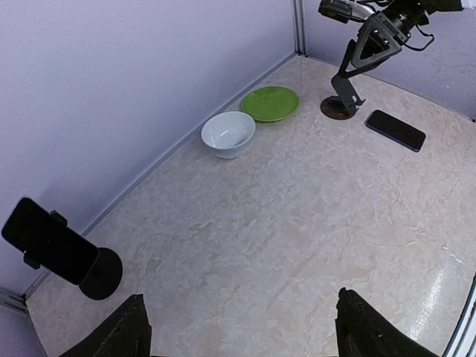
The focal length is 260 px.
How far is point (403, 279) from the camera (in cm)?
35.5
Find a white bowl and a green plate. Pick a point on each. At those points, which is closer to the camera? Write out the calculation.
White bowl: at (227, 134), depth ≈ 59.6 cm
Green plate: at (270, 104), depth ≈ 67.1 cm
Depths: 59.6 < 67.1
Closer: white bowl
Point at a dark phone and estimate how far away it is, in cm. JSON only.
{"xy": [30, 230], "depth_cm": 27.0}
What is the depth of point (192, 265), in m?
0.449
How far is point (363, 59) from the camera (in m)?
0.334
